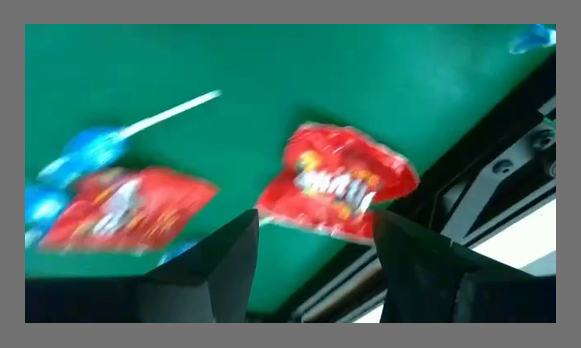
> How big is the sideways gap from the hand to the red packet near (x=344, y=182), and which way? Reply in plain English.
The side offset from the fingertips to the red packet near (x=344, y=182) works out to 1.7 centimetres to the right.
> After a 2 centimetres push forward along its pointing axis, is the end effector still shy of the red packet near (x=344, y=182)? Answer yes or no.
Yes.
